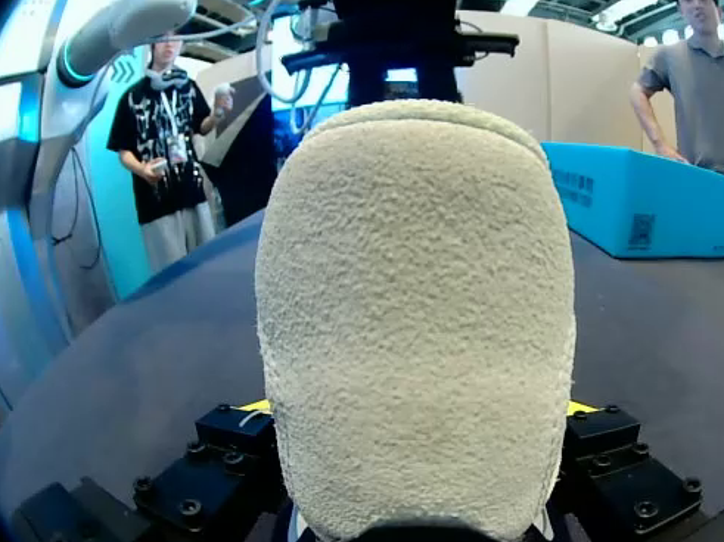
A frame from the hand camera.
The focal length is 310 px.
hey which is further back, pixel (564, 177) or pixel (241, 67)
Pixel (241, 67) is more distant.

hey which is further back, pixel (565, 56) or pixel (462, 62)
Pixel (565, 56) is more distant.

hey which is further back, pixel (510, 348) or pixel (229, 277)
Pixel (229, 277) is more distant.

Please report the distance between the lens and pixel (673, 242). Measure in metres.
Approximately 0.261 m.

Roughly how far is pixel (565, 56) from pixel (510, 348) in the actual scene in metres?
About 2.296 m.

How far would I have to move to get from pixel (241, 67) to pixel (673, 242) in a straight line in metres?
roughly 2.864 m

